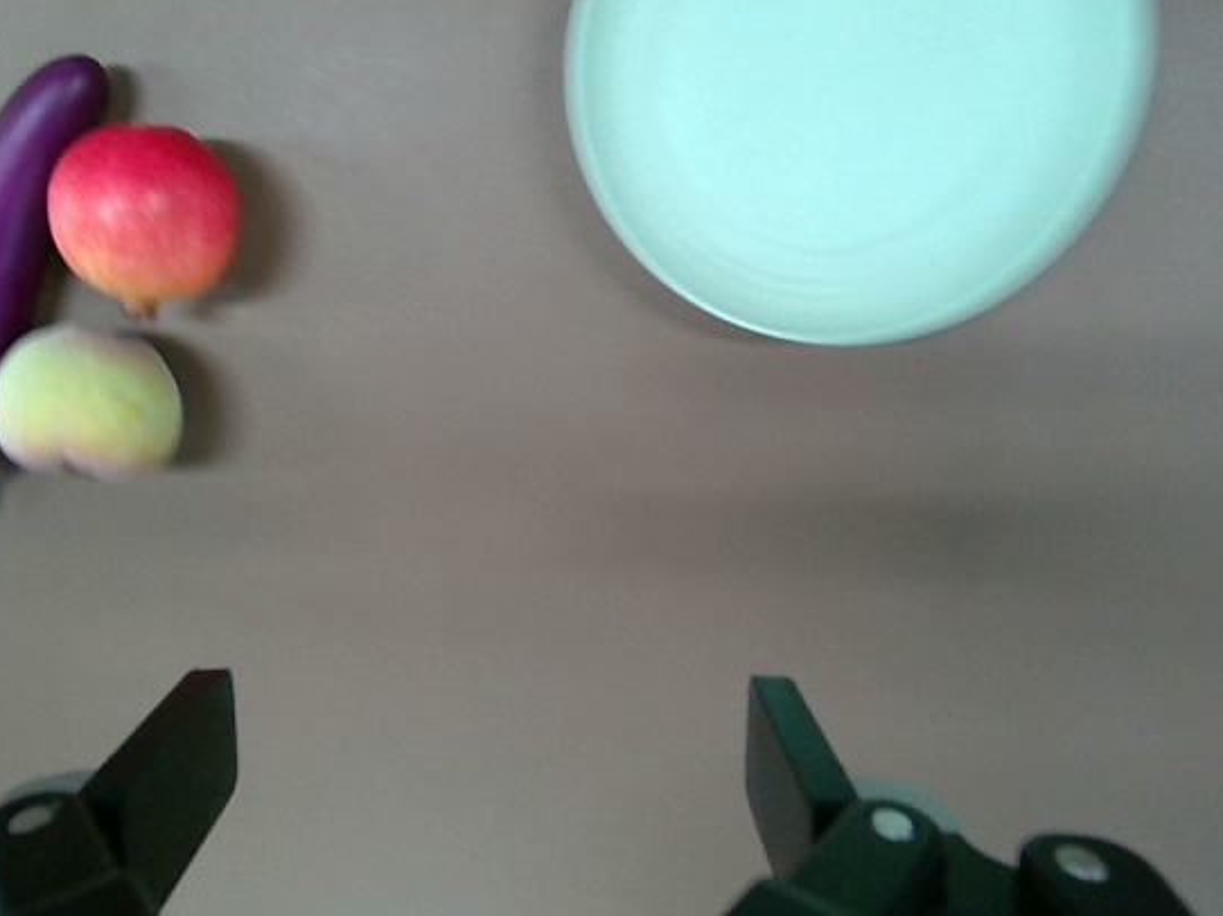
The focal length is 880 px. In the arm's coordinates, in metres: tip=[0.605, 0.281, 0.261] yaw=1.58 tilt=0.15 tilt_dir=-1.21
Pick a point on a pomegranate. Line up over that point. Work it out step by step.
Pomegranate: at (145, 213)
Where the gripper would land: (606, 410)
Offset right in the image ~ -0.186 m
Offset up in the image ~ 0.096 m
Image right, in the arm's axes = (cos(yaw), sin(yaw)) = (cos(1.58), sin(1.58)) = (-0.009, 1.000)
Image up, in the arm's axes = (-sin(yaw), cos(yaw)) = (-1.000, -0.009)
Move = offset right * image right + offset up * image up = -0.186 * (-0.009, 1.000) + 0.096 * (-1.000, -0.009) = (-0.094, -0.187) m
New position = tip + move = (0.605, 0.281) + (-0.094, -0.187) = (0.511, 0.094) m
Length of the move = sqrt((-0.094)**2 + (-0.187)**2) = 0.209 m
Lined up before moving (within 0.02 m)? 0.209 >= 0.02, so no
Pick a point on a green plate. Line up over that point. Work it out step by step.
Green plate: at (860, 77)
Where the gripper would land: (606, 410)
Offset right in the image ~ 0.111 m
Offset up in the image ~ 0.148 m
Image right, in the arm's axes = (cos(yaw), sin(yaw)) = (cos(1.58), sin(1.58)) = (-0.009, 1.000)
Image up, in the arm's axes = (-sin(yaw), cos(yaw)) = (-1.000, -0.009)
Move = offset right * image right + offset up * image up = 0.111 * (-0.009, 1.000) + 0.148 * (-1.000, -0.009) = (-0.149, 0.110) m
New position = tip + move = (0.605, 0.281) + (-0.149, 0.110) = (0.456, 0.391) m
Length of the move = sqrt((-0.149)**2 + 0.110**2) = 0.185 m
Lined up before moving (within 0.02 m)? 0.185 >= 0.02, so no
